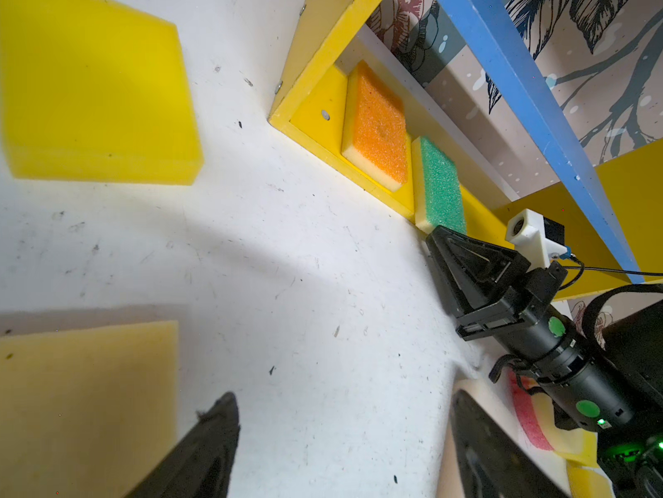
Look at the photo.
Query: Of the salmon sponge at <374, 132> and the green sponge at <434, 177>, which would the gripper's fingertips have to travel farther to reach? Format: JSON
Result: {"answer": "green sponge"}
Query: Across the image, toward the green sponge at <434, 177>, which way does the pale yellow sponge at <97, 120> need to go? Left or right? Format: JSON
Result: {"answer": "right"}
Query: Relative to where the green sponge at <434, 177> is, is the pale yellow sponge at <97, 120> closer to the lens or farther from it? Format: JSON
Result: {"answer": "closer"}
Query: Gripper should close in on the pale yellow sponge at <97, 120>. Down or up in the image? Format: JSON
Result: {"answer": "up"}
